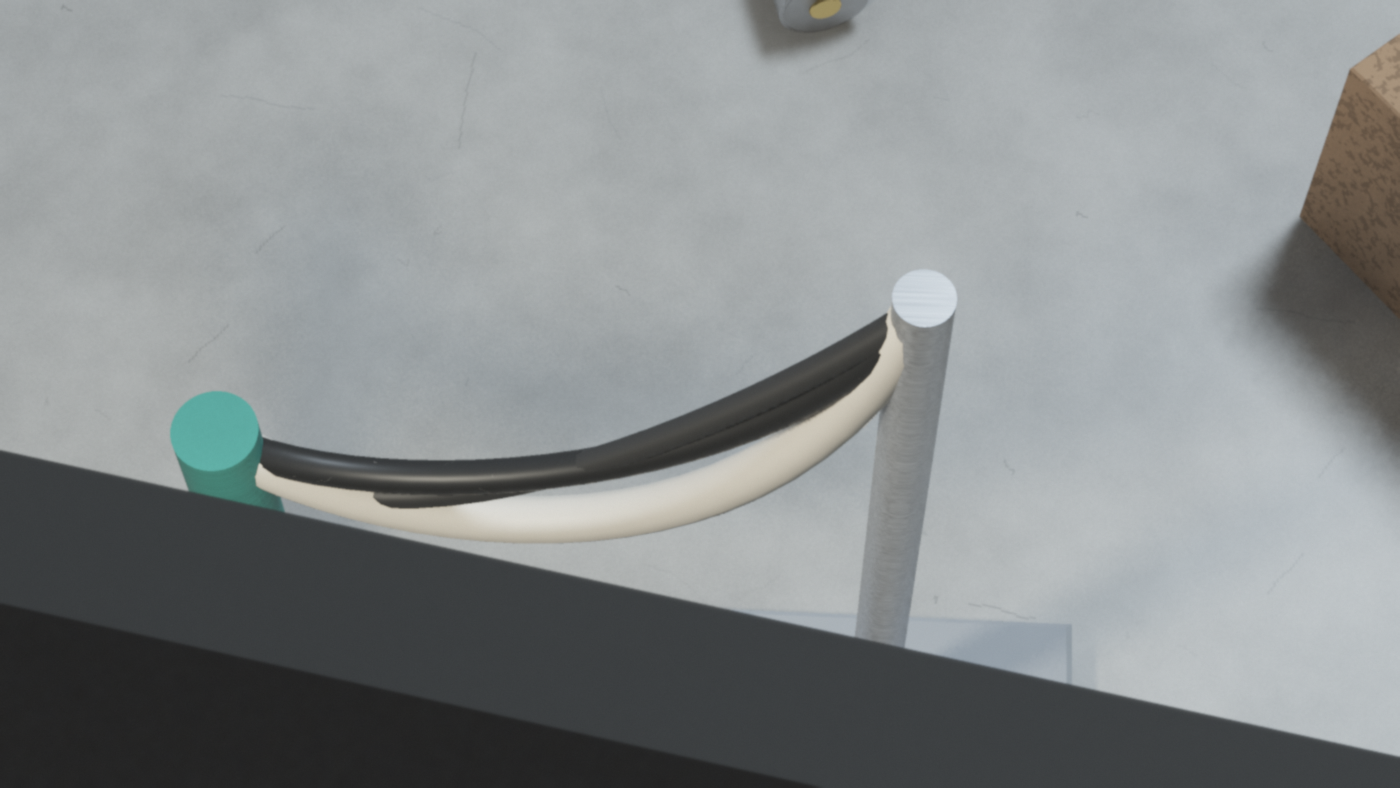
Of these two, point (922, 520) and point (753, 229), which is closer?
point (922, 520)

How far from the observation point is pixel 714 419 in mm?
799

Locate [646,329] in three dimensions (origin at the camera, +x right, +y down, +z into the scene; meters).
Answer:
(-0.018, -0.022, 1.076)

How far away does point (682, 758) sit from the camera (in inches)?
15.33

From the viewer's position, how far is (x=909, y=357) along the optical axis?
2.467 feet

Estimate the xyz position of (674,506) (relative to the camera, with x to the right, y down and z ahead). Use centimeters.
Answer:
(-0.7, 3.0, 84.5)

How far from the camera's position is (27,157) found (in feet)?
3.63

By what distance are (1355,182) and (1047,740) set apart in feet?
2.26

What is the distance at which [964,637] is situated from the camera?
101.1 centimetres

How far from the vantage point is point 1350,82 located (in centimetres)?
101.1

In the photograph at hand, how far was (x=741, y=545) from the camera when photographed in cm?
104.1

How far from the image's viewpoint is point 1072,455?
105.5 centimetres

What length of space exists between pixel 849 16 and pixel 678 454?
0.35 m

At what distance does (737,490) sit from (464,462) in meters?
0.07

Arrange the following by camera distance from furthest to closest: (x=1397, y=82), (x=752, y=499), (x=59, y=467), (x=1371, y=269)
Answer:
(x=1371, y=269), (x=1397, y=82), (x=752, y=499), (x=59, y=467)

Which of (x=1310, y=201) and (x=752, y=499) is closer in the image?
(x=752, y=499)

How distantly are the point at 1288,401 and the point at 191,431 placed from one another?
0.41 meters

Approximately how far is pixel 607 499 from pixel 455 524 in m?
0.04

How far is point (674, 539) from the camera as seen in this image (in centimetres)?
104.2

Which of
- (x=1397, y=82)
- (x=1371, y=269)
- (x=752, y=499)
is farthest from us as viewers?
(x=1371, y=269)

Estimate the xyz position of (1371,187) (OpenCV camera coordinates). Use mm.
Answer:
(219, -67, 1039)

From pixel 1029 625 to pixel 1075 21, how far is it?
9.33 inches

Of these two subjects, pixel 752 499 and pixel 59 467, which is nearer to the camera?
pixel 59 467
